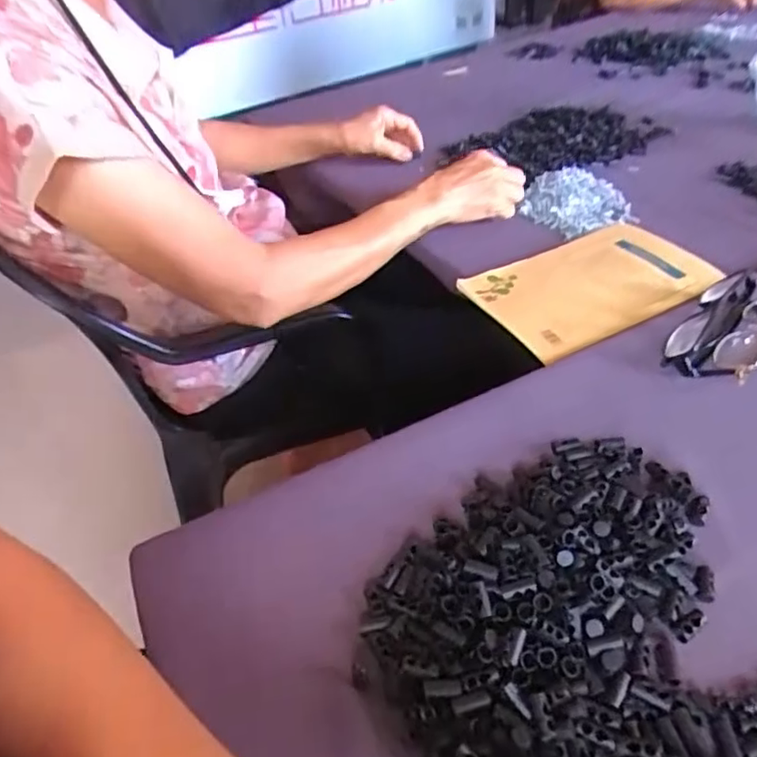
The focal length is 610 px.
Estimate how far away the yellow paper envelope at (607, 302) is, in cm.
57.5
